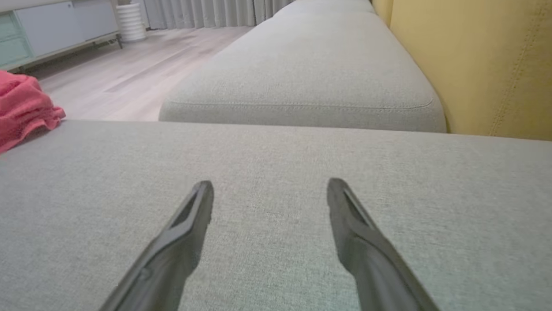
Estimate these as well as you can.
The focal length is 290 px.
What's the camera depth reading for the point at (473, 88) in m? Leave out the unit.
0.45
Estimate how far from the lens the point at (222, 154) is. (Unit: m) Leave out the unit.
0.29
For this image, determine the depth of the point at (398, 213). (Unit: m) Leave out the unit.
0.20
